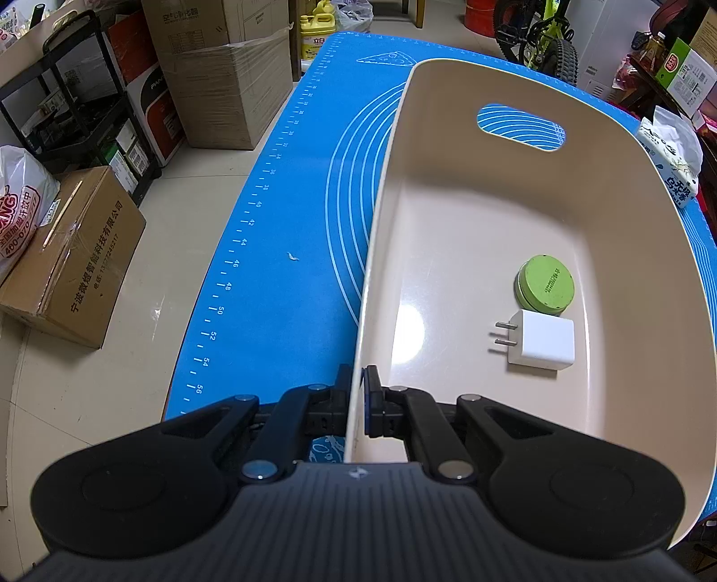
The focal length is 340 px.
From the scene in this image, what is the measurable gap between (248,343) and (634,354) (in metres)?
0.293

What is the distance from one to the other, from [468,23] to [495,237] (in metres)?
2.181

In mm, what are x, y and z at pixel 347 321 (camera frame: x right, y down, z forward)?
(-9, 20, 236)

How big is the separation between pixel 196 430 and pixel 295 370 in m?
0.151

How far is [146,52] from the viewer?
0.597 metres

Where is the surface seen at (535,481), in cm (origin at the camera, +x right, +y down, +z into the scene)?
(3.2, 3.4, 4.7)

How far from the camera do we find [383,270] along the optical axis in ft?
0.796

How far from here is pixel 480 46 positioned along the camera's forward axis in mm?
1442

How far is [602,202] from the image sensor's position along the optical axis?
0.787ft

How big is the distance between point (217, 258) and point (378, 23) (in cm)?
200.5

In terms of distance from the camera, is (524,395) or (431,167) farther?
(431,167)

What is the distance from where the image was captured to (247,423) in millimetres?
78

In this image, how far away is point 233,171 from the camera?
0.913 meters

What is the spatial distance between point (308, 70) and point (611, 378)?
498mm

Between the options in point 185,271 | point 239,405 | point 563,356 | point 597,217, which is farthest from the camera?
point 185,271

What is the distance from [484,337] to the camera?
0.235m

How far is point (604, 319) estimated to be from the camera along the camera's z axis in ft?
0.765

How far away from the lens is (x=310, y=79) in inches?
14.66

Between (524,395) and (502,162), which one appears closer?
(524,395)

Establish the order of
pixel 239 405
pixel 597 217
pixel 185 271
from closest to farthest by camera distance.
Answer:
1. pixel 239 405
2. pixel 597 217
3. pixel 185 271

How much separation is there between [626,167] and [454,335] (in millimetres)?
211

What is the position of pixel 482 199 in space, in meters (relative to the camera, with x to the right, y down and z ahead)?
(0.114, -0.087, 0.291)
